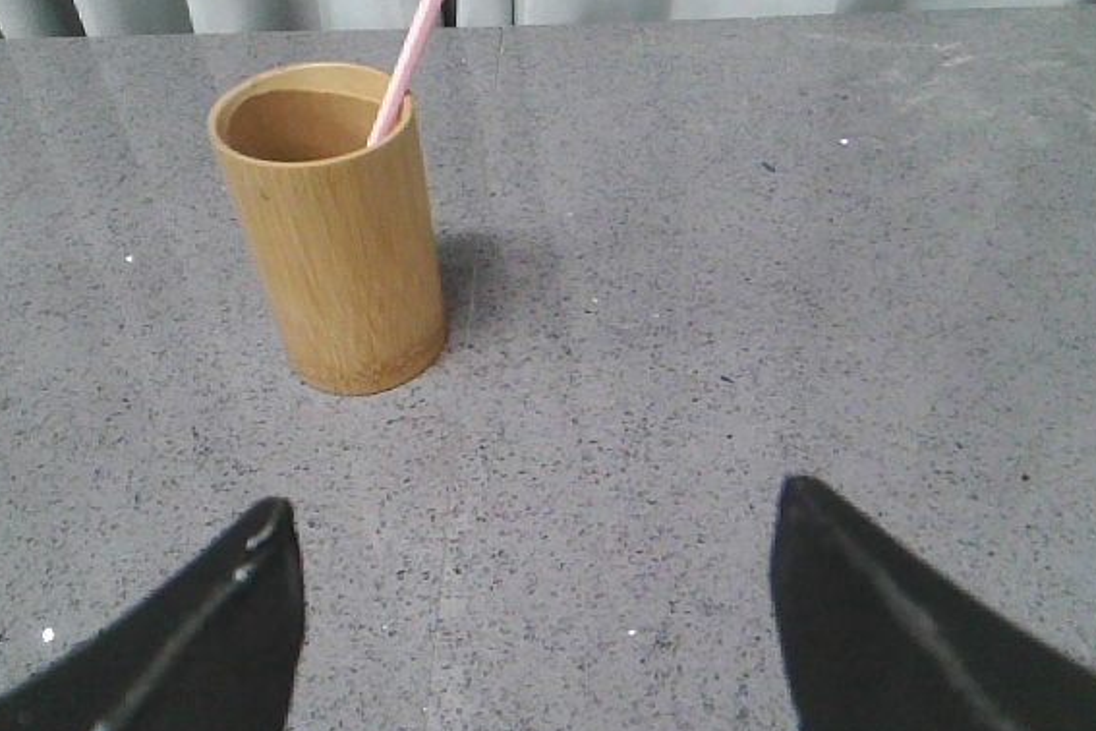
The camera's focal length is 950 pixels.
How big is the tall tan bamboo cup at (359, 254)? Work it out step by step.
Actual size ~ 14.7 cm
Opposite edges: (292, 66), (405, 381)
Size in pixels = sqrt((405 - 292)**2 + (381 - 66)**2) = 335 px
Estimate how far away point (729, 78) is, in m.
0.638
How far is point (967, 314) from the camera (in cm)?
46.4
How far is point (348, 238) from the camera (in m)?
0.375
